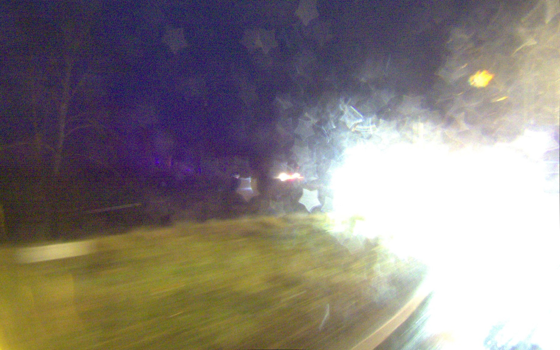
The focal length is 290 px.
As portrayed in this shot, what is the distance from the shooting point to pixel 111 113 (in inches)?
969

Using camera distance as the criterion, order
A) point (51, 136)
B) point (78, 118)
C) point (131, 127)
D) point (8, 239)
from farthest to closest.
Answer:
point (131, 127) > point (78, 118) > point (51, 136) > point (8, 239)

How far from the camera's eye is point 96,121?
2364 cm

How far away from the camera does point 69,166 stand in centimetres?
1820

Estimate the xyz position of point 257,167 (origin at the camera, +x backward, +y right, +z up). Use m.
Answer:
(-59.06, -3.92, 0.88)

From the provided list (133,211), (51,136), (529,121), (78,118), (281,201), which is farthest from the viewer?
(133,211)

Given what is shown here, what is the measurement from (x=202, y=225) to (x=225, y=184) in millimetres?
44083

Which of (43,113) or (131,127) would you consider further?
(131,127)

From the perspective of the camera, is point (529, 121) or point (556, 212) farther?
point (529, 121)

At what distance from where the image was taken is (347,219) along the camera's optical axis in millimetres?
8166

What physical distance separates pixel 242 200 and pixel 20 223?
66.1 feet

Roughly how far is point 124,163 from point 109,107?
5417 millimetres

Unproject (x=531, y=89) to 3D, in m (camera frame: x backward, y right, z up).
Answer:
(-14.45, 12.74, 3.92)

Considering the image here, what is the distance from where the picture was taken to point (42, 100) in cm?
2244

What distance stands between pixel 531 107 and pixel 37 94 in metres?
31.6

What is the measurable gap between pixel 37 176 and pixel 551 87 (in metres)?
27.4

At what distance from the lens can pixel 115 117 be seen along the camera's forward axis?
80.7 ft

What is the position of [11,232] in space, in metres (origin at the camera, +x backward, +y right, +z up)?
(-15.41, -14.09, -3.09)

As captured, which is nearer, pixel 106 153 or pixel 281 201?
pixel 106 153

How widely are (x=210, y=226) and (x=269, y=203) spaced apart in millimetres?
6712

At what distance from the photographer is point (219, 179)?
7440 cm

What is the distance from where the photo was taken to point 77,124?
22.2 meters

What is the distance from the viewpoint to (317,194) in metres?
28.7
